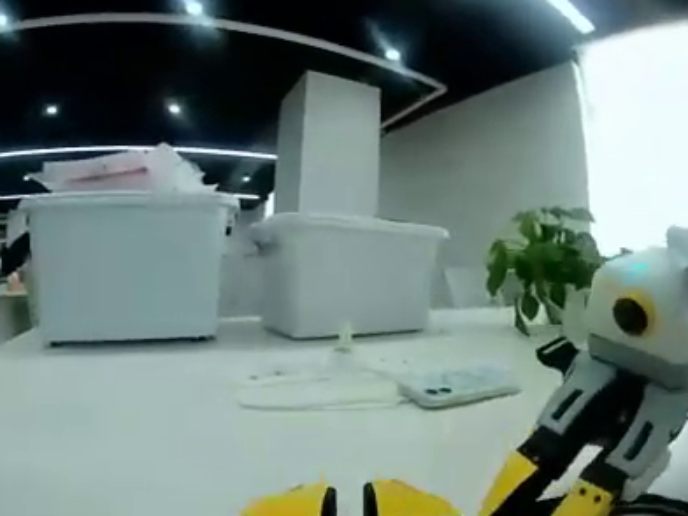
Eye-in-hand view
> What is the depth value of the white desk at pixel (92, 473)? I need it in cm.
roughly 18.4 centimetres
> The phone at pixel (457, 385) and the plant at pixel (543, 253): which one is nearer to the camera?
the phone
> Compare the depth of the point at (232, 113) and the point at (481, 99); which is closer to the camera?
the point at (481, 99)
